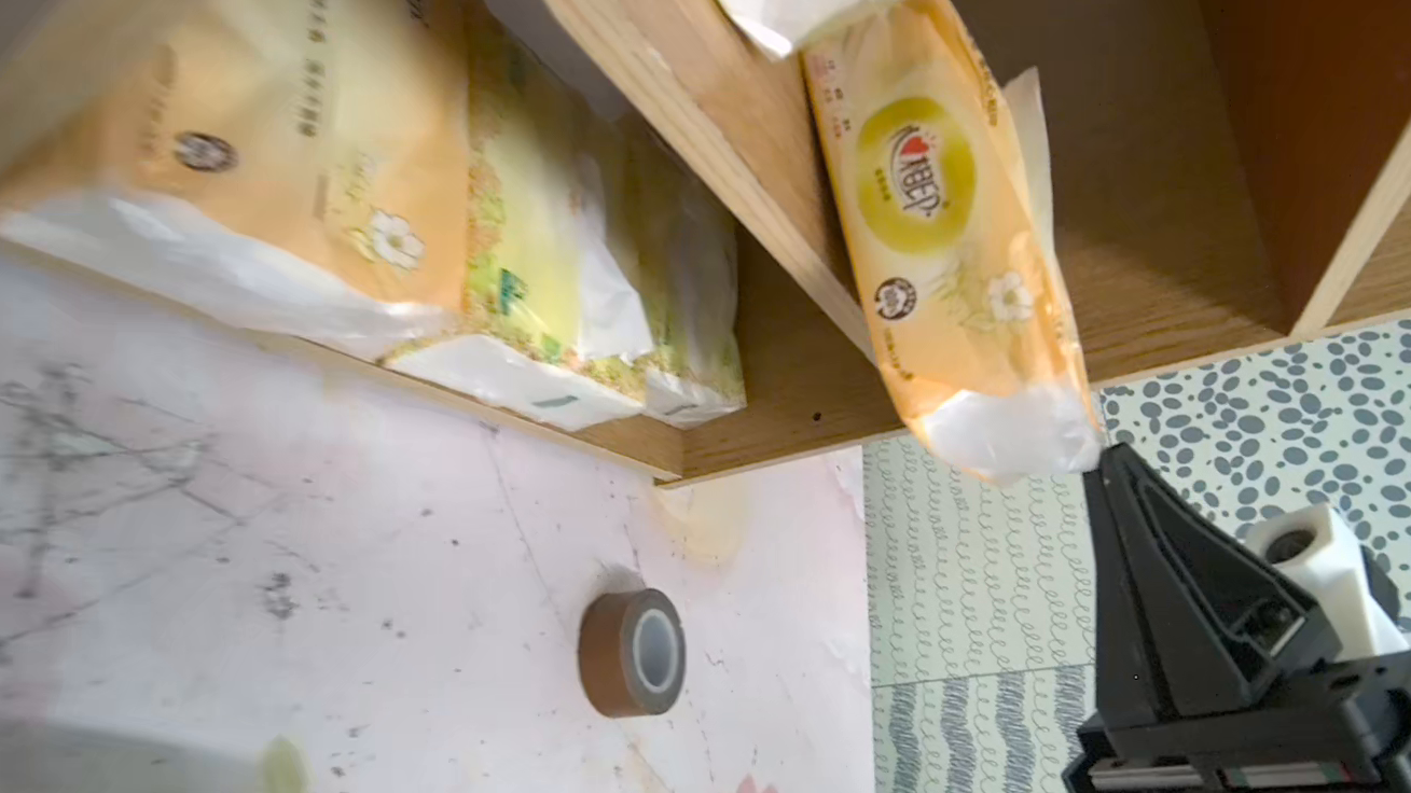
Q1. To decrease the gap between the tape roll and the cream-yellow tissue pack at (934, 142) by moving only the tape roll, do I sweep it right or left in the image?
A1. Right.

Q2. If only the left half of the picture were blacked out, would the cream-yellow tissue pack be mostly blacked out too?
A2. No.

